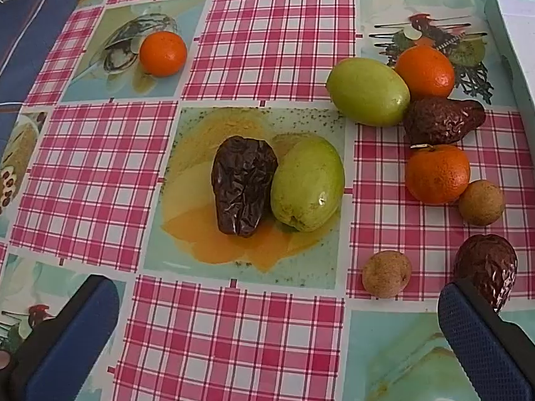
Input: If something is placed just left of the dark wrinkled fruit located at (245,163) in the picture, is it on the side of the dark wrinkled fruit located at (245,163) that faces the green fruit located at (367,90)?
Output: no
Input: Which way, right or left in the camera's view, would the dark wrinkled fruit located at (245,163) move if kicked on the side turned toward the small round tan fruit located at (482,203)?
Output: left
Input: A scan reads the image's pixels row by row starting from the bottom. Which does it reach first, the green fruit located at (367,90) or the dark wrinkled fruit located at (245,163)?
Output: the dark wrinkled fruit
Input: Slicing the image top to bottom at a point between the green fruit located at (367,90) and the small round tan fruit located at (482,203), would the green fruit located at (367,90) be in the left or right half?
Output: left
